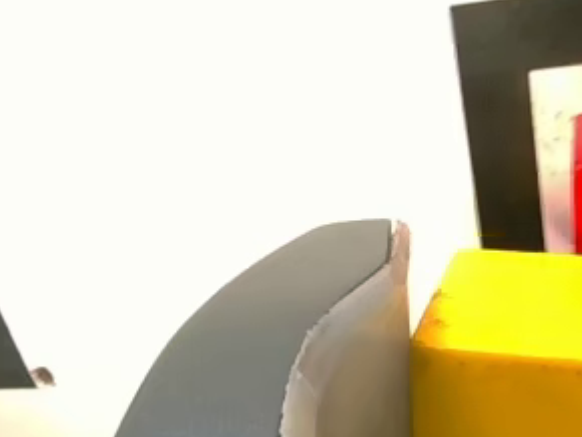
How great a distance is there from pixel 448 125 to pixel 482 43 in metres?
0.023

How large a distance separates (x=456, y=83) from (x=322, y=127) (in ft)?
0.129

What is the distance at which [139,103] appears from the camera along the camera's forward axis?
237 millimetres

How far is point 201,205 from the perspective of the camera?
9.57 inches

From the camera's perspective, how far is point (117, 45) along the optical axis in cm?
23.2

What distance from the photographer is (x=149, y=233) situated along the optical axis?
0.832 ft

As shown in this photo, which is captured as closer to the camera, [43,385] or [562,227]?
[562,227]

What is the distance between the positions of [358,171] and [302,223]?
25mm

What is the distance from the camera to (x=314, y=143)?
8.79 inches

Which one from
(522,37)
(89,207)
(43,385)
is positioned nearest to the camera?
(522,37)

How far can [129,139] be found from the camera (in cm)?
24.3

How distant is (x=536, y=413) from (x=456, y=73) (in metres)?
0.115

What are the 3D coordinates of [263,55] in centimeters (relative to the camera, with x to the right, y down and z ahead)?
(-0.6, -4.3, 21.8)

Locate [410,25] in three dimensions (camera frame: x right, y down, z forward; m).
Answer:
(0.031, -0.049, 0.202)

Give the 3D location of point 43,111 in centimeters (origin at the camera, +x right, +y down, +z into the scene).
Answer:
(-7.2, -3.1, 24.8)

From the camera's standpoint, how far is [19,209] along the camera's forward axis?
267mm

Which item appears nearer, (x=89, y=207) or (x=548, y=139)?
(x=548, y=139)

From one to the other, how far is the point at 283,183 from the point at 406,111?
0.043 meters

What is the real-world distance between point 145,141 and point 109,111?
0.043ft

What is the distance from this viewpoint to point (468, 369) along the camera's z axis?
111 millimetres

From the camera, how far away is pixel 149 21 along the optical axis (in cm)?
22.6

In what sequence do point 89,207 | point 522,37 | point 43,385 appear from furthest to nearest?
point 43,385 → point 89,207 → point 522,37
